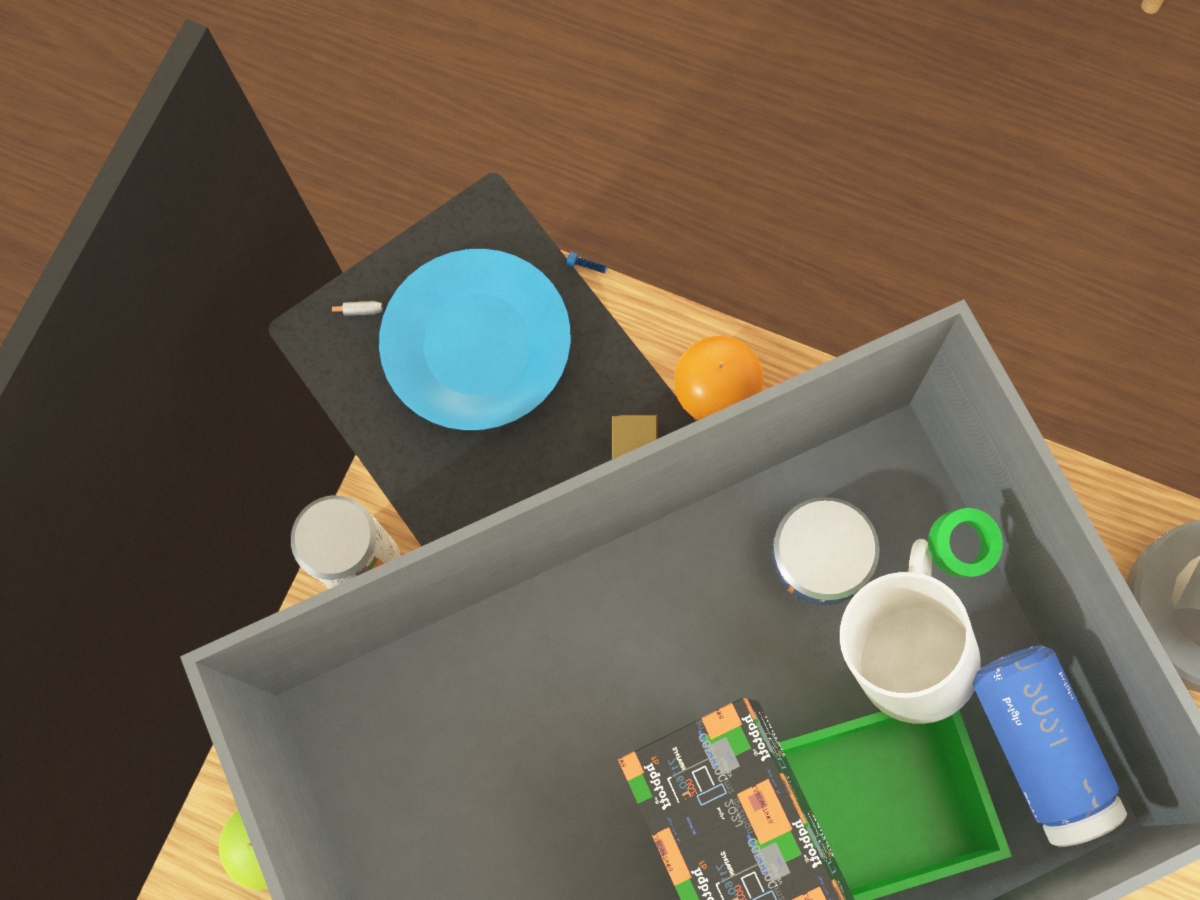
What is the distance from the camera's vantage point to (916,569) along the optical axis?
1.06 meters

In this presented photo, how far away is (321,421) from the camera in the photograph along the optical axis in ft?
5.99

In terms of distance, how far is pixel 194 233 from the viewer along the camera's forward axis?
1.31 meters

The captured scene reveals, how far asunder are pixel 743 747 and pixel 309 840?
0.33m

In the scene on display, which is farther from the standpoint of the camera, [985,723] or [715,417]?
[985,723]

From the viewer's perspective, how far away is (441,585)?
1101mm

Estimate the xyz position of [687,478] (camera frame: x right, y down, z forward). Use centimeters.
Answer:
(6.8, 2.2, 113.4)

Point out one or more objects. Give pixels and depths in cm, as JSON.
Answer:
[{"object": "can", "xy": [825, 551], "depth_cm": 117.7}, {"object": "mug", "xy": [911, 643], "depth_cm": 111.1}]

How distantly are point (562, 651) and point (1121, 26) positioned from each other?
1.66 metres

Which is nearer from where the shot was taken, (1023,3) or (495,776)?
(495,776)

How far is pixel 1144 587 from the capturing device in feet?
3.81

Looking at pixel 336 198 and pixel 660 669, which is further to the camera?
pixel 336 198

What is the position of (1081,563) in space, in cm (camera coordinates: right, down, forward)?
(33.7, 7.9, 102.0)

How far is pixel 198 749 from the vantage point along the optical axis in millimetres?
1868

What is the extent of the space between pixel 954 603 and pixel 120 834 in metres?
1.11

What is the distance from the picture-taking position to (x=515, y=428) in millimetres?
1255

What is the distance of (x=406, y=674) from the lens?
1.20 meters

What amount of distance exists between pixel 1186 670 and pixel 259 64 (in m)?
1.79
